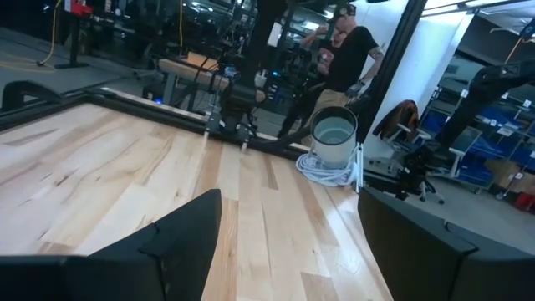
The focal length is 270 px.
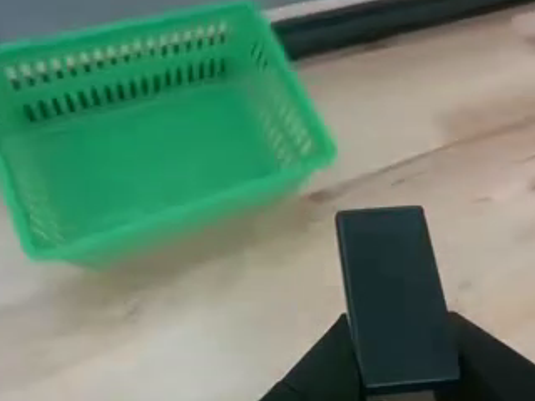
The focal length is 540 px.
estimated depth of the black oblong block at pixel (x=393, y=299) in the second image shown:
8.7 cm
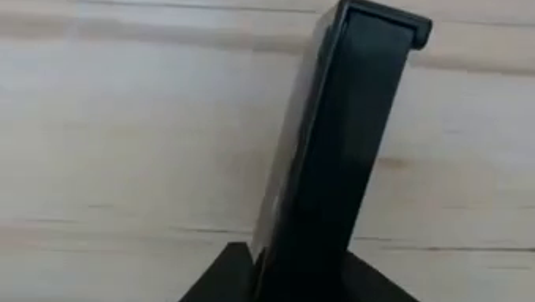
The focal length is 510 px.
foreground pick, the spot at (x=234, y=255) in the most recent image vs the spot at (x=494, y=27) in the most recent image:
the spot at (x=234, y=255) in the most recent image
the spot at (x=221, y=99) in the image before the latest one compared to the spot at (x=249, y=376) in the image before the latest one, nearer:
the spot at (x=249, y=376) in the image before the latest one
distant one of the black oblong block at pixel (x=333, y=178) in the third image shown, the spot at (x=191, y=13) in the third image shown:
the spot at (x=191, y=13) in the third image shown
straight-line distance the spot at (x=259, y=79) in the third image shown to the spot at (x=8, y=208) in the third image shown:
7.6 cm
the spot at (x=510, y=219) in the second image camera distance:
34.9 cm
